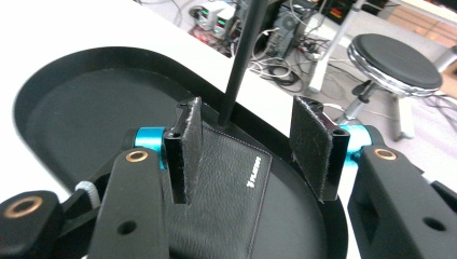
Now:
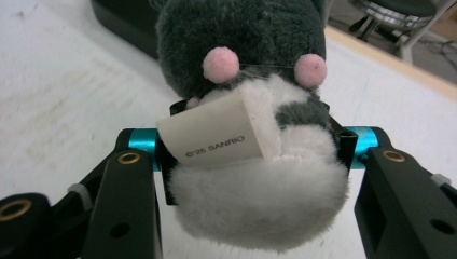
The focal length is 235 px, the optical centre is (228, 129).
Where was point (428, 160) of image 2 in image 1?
out of view
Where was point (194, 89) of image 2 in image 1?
moved
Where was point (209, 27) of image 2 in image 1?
out of view
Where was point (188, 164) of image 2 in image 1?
moved
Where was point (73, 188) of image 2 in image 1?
on the gripper
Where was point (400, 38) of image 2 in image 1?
hidden
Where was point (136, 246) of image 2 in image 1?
on the gripper
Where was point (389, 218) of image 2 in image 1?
on the gripper
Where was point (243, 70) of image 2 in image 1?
out of view
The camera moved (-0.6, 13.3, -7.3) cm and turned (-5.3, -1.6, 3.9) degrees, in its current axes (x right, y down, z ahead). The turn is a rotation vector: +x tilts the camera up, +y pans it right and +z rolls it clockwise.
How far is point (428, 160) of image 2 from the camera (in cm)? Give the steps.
Match in image 1: out of view, so can't triangulate
Estimated depth ≈ 23.2 cm
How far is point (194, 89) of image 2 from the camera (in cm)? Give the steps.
Match in image 1: it moved, so can't triangulate
Estimated depth ≈ 9.2 cm
